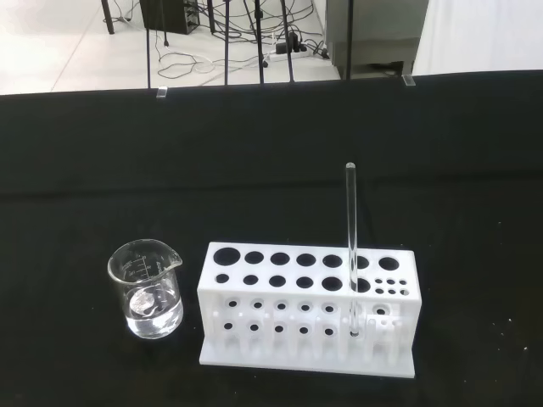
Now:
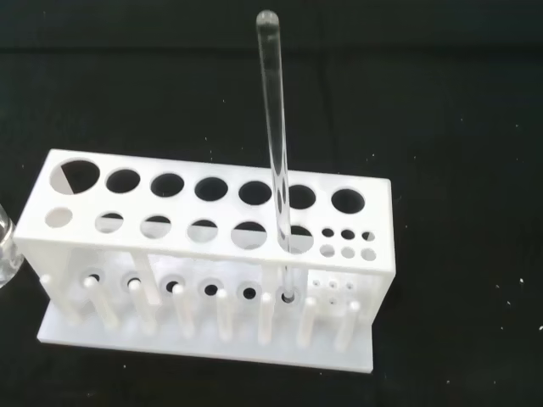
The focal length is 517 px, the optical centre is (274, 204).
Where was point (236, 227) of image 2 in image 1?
[324, 280]
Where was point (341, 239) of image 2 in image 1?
[387, 284]
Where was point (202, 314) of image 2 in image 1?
[302, 342]
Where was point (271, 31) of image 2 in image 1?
[352, 171]
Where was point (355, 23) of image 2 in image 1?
[381, 160]
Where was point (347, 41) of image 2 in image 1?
[376, 173]
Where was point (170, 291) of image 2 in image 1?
[281, 330]
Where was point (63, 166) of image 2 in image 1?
[218, 251]
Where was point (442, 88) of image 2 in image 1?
[446, 200]
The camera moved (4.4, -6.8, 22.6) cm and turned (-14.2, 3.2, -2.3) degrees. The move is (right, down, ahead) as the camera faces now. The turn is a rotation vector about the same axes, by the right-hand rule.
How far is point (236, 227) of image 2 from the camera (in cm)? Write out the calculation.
In image 1: (324, 280)
Lens distortion: small
Corrected for the turn = (324, 280) rotated by (14.2, -3.2, 2.3) degrees = (294, 152)
Parallax in y = 152 − 227 = -75 px
Pixels from centre = 152 − 204 = -52 px
Depth = (focal length × move down − pixels from centre × move ahead) ÷ parallax = (517 × (-6.8) − (-52) × 22.6) ÷ (-75) = (-3515.6 − (-1175.2)) ÷ (-75) = -2340.4 ÷ (-75) = 31.2 cm
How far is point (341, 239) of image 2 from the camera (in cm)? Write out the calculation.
In image 1: (387, 284)
Lens distortion: small
Corrected for the turn = (387, 284) rotated by (14.2, -3.2, 2.3) degrees = (355, 159)
Parallax in y = 159 − 239 = -80 px
Pixels from centre = 159 − 204 = -45 px
Depth = (focal length × move down − pixels from centre × move ahead) ÷ parallax = (517 × (-6.8) − (-45) × 22.6) ÷ (-80) = (-3515.6 − (-1017)) ÷ (-80) = -2498.6 ÷ (-80) = 31.2 cm
